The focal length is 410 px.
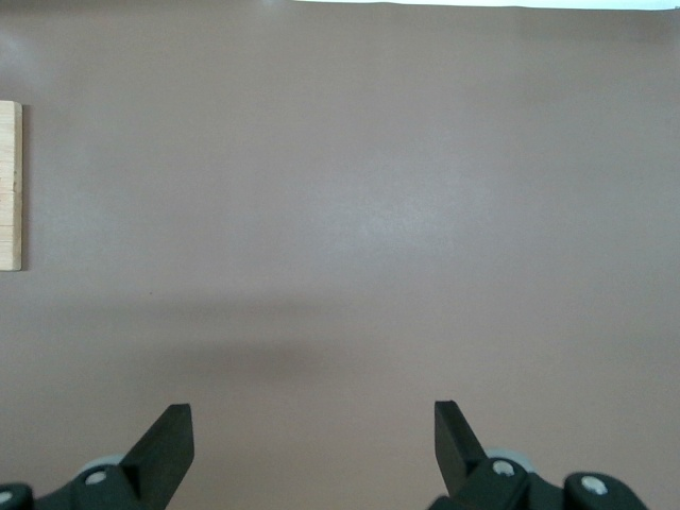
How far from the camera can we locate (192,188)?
591mm

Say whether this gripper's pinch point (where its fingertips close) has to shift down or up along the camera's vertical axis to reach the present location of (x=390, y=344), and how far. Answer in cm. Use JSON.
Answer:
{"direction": "down", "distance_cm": 6.9}

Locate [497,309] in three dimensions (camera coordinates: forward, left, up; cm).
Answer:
(60.7, -22.9, -7.8)

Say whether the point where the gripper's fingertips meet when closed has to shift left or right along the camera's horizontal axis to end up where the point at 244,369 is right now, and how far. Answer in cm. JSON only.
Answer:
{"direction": "left", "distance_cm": 13.1}

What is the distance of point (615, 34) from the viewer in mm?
602

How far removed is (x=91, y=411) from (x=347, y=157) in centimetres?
52.3

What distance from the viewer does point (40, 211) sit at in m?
0.584

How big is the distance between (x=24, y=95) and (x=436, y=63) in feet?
1.941

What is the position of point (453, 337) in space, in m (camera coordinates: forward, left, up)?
(0.605, -0.163, -0.119)

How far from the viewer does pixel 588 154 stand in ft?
1.987

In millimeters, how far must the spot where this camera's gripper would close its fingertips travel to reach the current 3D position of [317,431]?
481

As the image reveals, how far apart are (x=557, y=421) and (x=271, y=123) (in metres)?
0.611

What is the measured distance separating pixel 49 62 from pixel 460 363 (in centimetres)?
73.6

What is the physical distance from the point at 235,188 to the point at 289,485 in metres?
0.441

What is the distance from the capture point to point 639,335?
613 mm

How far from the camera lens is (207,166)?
59.1 cm

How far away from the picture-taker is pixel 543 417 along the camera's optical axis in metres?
0.611

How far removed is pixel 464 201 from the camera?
602 mm

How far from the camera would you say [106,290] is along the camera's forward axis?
0.589 metres

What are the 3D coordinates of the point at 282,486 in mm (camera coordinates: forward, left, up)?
(601, 89, -338)

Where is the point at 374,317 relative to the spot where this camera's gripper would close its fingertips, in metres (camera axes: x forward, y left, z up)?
(0.438, -0.057, -0.029)

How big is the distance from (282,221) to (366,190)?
12.9 centimetres
